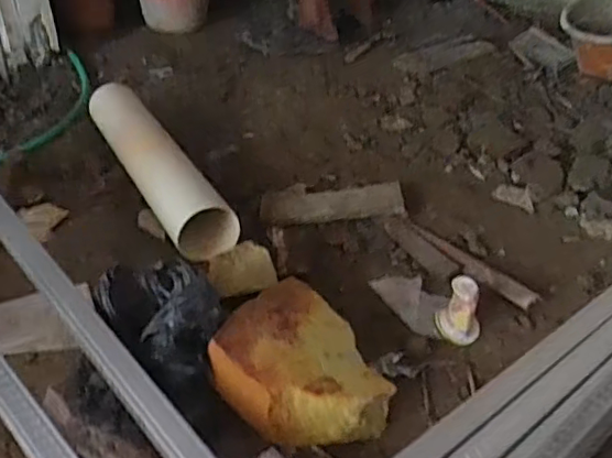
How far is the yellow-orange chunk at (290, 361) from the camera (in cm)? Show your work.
Endpoints: (242, 304), (375, 438)
Real size ~ 25.6 cm
Size in the image = sqrt((375 - 242)**2 + (438 - 304)**2) = 189 px
Focal length ~ 650 px
Distance = focal length * real size / size in the image = 650 * 25.6 / 189 = 88.0 cm
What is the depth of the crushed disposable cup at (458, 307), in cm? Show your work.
Endpoints: (458, 275), (460, 346)
Real size ~ 10.8 cm
Size in the image = sqrt((460 - 458)**2 + (346 - 275)**2) = 71 px
Distance = focal length * real size / size in the image = 650 * 10.8 / 71 = 98.9 cm
